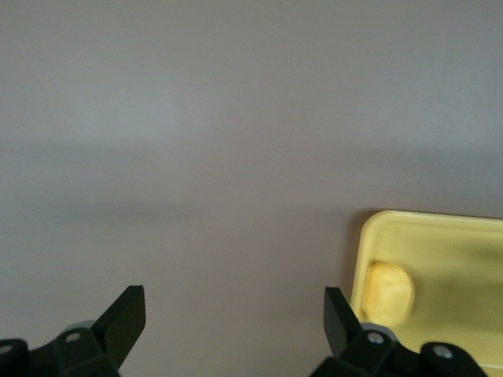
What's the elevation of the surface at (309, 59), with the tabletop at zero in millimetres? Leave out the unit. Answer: 0
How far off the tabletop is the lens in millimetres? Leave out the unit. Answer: 446
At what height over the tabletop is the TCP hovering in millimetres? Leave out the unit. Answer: 296
